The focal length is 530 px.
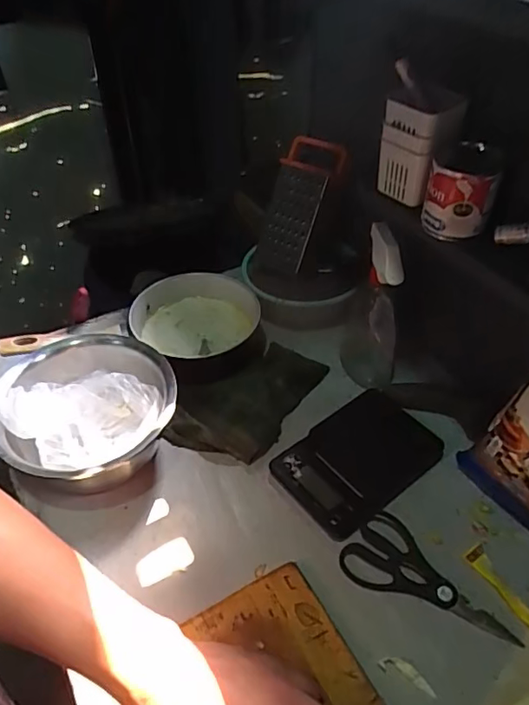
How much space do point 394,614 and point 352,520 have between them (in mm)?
107

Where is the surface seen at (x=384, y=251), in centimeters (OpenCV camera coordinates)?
(15.1, -12.7, 66.7)

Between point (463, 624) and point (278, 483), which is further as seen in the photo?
point (278, 483)

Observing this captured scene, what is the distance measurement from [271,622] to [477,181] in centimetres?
50.1

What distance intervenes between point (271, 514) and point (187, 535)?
102 millimetres

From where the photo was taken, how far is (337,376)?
2.653 feet

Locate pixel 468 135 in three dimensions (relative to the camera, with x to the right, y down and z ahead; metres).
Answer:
(0.229, -0.243, 0.593)

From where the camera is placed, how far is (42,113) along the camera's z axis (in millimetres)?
1588

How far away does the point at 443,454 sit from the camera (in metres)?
0.691

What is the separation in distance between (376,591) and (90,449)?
37.6 cm

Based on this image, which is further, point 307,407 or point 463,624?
point 307,407

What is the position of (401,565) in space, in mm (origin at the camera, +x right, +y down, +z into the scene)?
(151, 236, 586)

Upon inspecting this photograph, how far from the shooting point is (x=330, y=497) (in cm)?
63.5

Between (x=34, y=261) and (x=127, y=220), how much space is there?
2.176 ft

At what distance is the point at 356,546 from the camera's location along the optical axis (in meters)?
0.600

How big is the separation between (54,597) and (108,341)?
1.301 feet

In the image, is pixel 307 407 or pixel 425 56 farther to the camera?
pixel 307 407

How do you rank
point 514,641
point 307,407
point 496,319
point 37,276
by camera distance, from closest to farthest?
point 514,641
point 496,319
point 307,407
point 37,276

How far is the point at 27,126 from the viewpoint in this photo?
5.066 ft

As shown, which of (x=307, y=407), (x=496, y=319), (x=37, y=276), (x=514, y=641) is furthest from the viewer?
(x=37, y=276)

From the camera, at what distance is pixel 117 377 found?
0.678 meters

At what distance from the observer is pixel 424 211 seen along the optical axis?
0.609 metres

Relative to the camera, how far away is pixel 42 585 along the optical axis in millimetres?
377
